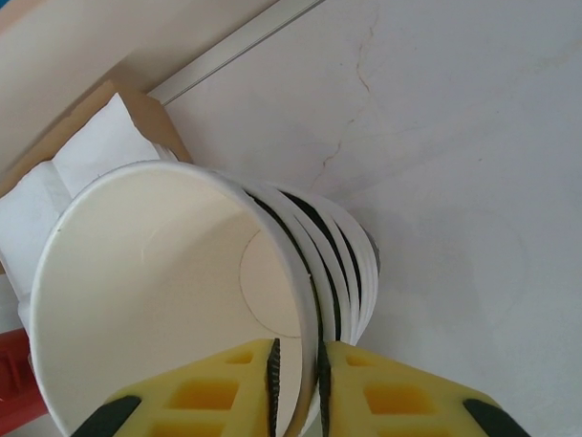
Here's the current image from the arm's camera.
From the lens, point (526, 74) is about 24.7 centimeters away.
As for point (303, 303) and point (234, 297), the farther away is point (234, 297).
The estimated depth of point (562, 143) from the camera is 23.9 centimeters.
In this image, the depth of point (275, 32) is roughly 31.5 centimeters.
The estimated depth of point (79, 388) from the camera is 11.5 centimeters.
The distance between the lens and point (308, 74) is 30.1 centimeters.
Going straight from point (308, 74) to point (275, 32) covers 5.0 centimeters.
